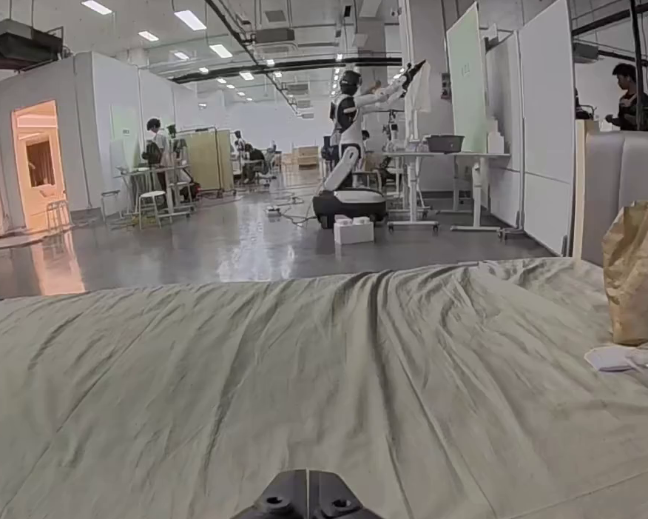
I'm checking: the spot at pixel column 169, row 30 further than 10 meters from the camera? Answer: No
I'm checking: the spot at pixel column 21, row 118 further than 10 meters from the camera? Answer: No
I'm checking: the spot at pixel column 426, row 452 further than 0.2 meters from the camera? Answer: Yes
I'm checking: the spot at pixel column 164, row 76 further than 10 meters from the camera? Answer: No
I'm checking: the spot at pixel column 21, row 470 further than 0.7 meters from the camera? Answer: No
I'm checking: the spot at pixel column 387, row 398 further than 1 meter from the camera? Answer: No
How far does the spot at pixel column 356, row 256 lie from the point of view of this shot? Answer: 3.20 meters
